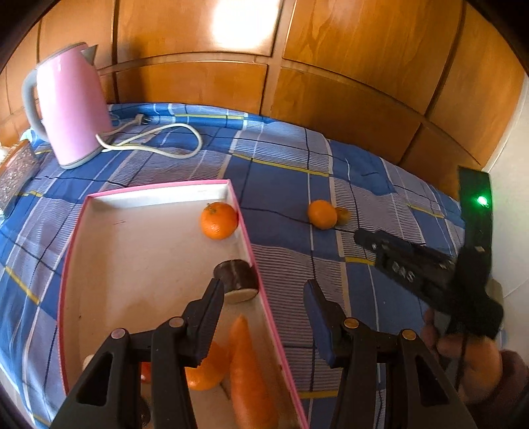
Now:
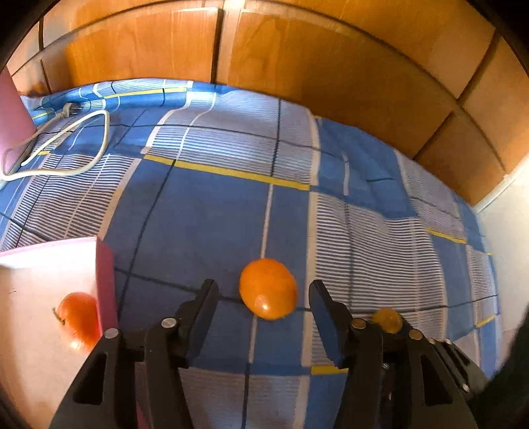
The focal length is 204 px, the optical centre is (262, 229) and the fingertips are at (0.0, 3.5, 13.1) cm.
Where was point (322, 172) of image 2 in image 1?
[335, 167]
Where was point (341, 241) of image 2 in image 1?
[350, 202]
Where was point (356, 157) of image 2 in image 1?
[354, 161]
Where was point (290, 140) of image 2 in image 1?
[315, 150]
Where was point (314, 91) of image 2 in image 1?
[325, 122]
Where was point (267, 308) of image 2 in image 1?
[323, 222]
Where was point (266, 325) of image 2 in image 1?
[317, 233]
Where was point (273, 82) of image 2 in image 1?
[299, 116]
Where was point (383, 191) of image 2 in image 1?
[373, 180]
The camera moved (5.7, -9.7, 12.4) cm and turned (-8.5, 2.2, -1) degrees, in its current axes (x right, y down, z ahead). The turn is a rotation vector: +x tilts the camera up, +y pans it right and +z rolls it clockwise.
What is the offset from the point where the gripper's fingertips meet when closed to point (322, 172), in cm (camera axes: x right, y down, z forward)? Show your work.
Same point in image 1: (335, 167)
Lens distortion: too large to triangulate
Estimated depth ≈ 19.4 cm
Right of the camera ≈ 6.1 cm
Down from the camera ≈ -5.9 cm
From the fingertips = (right, down, depth) - fingertips = (6.1, -5.9, 19.4) - (0.0, 3.5, 13.1) = (6.1, -9.4, 6.3) cm
Between the fingers? no
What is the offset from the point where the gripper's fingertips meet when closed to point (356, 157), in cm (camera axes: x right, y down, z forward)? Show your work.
Same point in image 1: (354, 161)
Lens distortion: too large to triangulate
Estimated depth ≈ 22.3 cm
Right of the camera ≈ 11.7 cm
Down from the camera ≈ -9.0 cm
From the fingertips = (right, down, depth) - fingertips = (11.7, -9.0, 22.3) - (0.0, 3.5, 13.1) = (11.7, -12.5, 9.2) cm
Between the fingers? no
